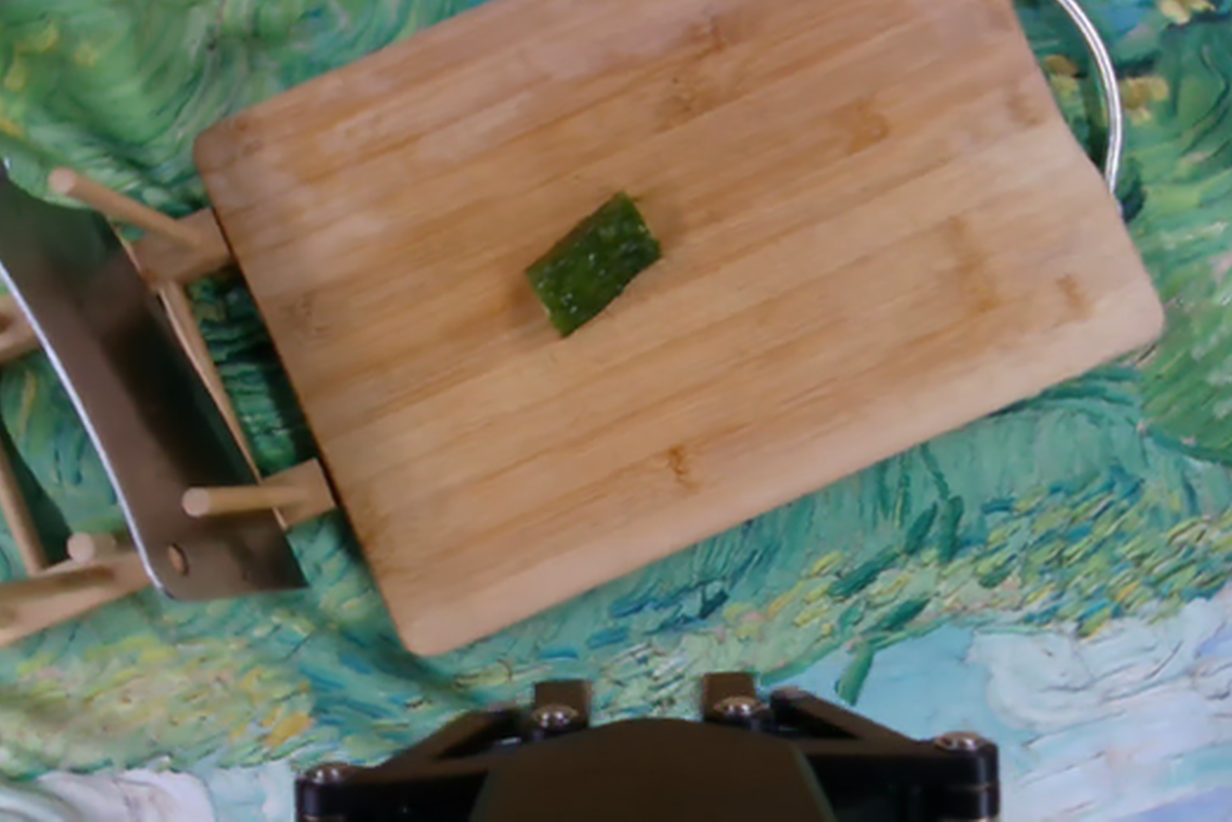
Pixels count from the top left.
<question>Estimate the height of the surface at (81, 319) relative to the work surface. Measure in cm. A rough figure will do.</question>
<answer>It's 7 centimetres up.</answer>
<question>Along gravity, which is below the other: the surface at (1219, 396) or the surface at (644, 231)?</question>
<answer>It's the surface at (1219, 396).</answer>
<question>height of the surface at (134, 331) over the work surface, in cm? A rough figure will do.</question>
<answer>Its height is 4 centimetres.</answer>
